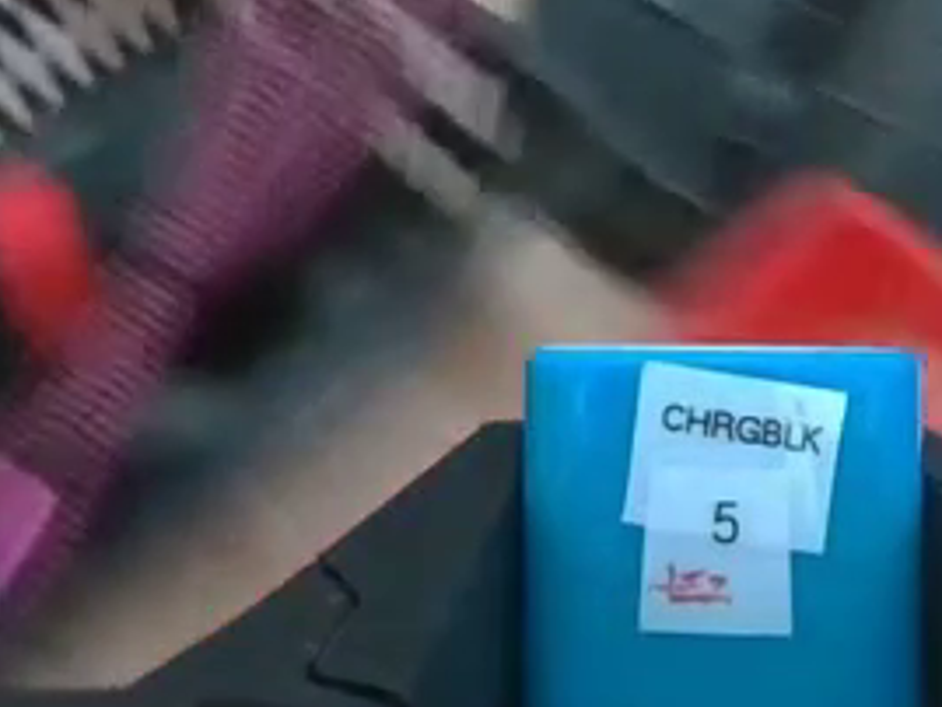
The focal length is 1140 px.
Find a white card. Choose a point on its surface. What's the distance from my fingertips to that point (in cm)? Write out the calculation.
Where the fingertips would meet: pixel (706, 466), depth ≈ 10.9 cm
White card: pixel (719, 421), depth ≈ 8.7 cm
Forward = object depth − fingertip depth = 8.7 − 10.9 = -2.2 cm
Right of the fingertips ≈ -0.1 cm
Down from the fingertips ≈ -0.7 cm
Distance = √(forward² + right² + down²) = √((-2.2)² + (-0.1)² + (-0.7)²) = 2.3 cm
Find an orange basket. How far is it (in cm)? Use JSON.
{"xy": [821, 274], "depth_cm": 17.9}
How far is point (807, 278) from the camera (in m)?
0.18
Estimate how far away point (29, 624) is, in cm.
17.4
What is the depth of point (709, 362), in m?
0.09
